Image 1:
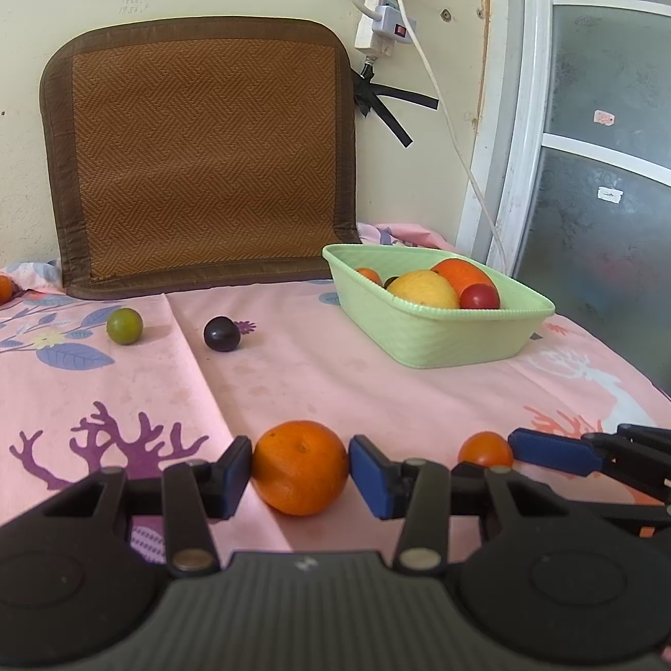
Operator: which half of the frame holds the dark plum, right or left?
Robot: Left.
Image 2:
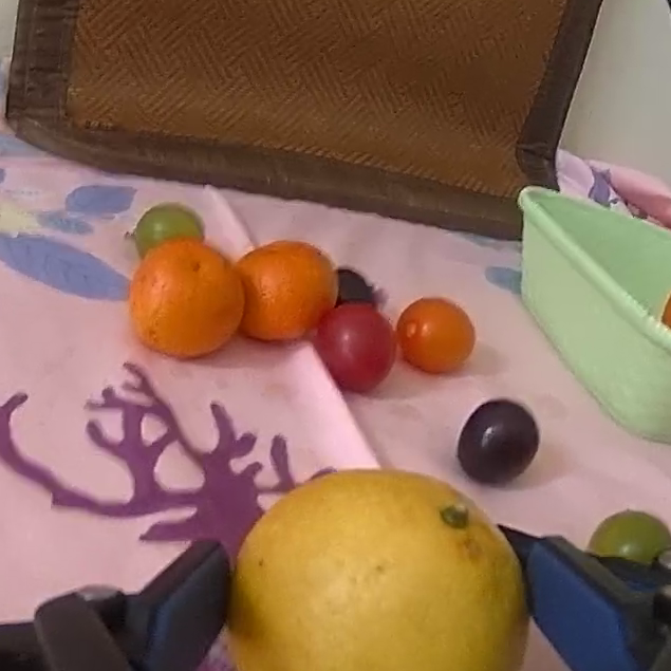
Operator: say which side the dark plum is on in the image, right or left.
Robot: Right.
